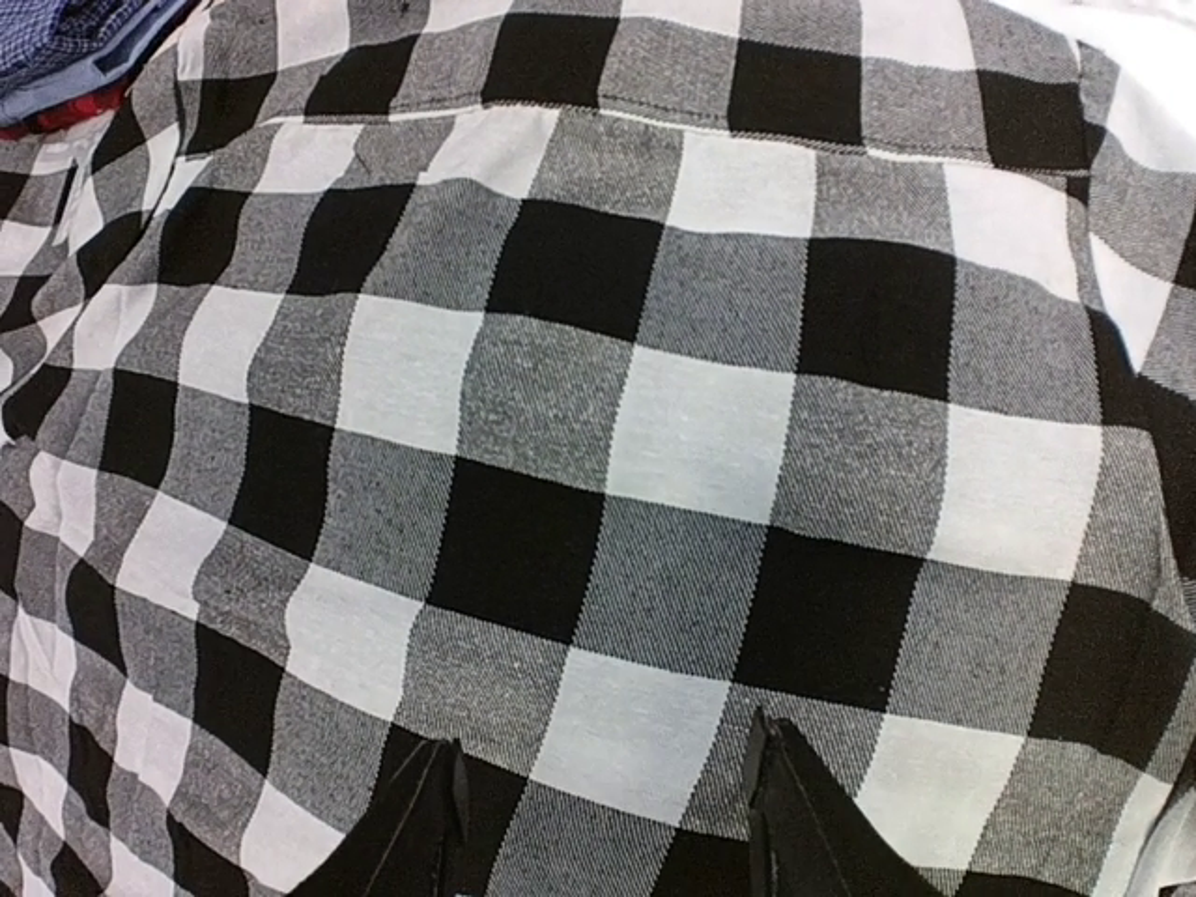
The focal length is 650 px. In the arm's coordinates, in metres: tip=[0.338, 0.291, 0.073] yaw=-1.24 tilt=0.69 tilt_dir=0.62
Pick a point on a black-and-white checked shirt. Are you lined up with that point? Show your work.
Black-and-white checked shirt: pixel (557, 384)
Spot straight below the gripper: (642, 700)
Offset right in the picture ≈ -0.019 m
Offset up in the picture ≈ 0.078 m
Picture right, in the arm's axes = (cos(yaw), sin(yaw)) = (cos(-1.24), sin(-1.24)) = (0.325, -0.946)
Picture up, in the arm's axes = (-sin(yaw), cos(yaw)) = (0.946, 0.325)
Move = offset right × picture right + offset up × picture up = -0.019 × (0.325, -0.946) + 0.078 × (0.946, 0.325) = (0.068, 0.043) m
Goal = tip + move = (0.338, 0.291) + (0.068, 0.043) = (0.406, 0.334) m
Distance to move = √(0.068² + 0.043²) = 0.080 m
Lined up (within 0.02 m)? 0.080 ≥ 0.02, so no
